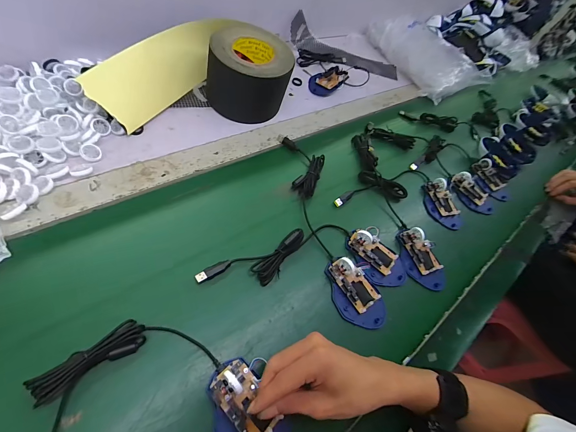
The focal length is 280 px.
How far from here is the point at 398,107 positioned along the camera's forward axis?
771mm

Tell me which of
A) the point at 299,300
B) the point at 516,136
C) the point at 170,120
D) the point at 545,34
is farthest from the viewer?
the point at 545,34

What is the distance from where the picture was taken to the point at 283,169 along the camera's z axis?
51.7 cm

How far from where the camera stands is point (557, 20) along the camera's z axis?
4.326ft

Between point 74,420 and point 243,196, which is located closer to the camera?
point 74,420

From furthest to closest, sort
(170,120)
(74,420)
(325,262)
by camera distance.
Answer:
1. (170,120)
2. (325,262)
3. (74,420)

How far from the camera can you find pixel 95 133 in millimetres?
420

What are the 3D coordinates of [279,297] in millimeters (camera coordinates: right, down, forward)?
(-12, 112, 384)

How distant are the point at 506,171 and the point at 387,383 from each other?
66.0 cm

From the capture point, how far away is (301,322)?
1.235 ft

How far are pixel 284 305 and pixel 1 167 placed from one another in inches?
15.98

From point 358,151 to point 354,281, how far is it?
29.0 cm

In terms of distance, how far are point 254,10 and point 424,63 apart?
58.6cm

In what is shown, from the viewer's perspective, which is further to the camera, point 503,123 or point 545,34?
point 545,34

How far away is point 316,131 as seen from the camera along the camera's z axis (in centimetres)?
59.8

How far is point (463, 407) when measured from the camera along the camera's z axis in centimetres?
29.7

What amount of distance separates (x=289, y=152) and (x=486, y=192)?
0.469 m

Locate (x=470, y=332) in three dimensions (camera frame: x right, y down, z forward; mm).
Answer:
(275, 175, 423)

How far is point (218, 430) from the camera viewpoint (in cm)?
29.4

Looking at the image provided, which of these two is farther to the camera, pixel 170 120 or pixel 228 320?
pixel 170 120

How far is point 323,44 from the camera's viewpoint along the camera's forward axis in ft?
2.712

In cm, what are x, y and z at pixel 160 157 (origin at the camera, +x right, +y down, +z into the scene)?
(-20.8, -9.6, 45.7)

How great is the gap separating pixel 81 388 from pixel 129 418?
0.186ft
